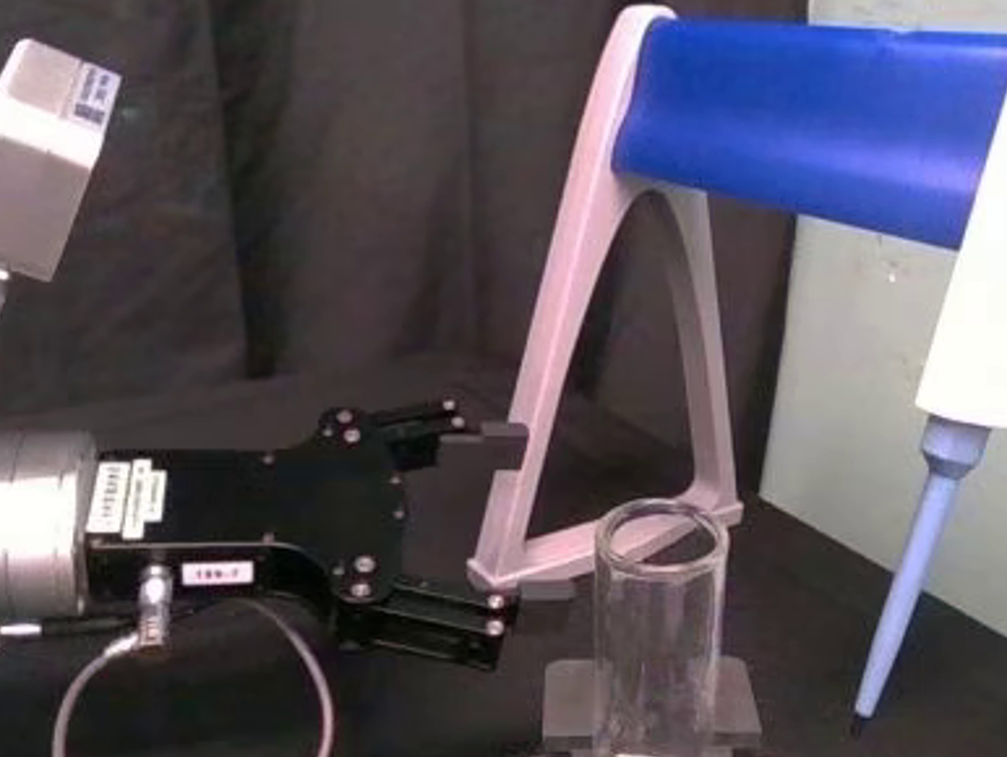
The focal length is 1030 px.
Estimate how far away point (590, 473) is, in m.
0.661
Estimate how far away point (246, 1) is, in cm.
71.0
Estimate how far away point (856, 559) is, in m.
0.566
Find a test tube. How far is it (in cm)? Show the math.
Pixel: (658, 599)
Edges: (596, 699), (714, 700)
Span in pixels = sqrt((714 - 596)**2 + (700 - 699)**2) = 118 px
True span ~ 1.6 cm
Depth = focal length * true span / span in pixels = 1030 * 1.6 / 118 = 14.0 cm
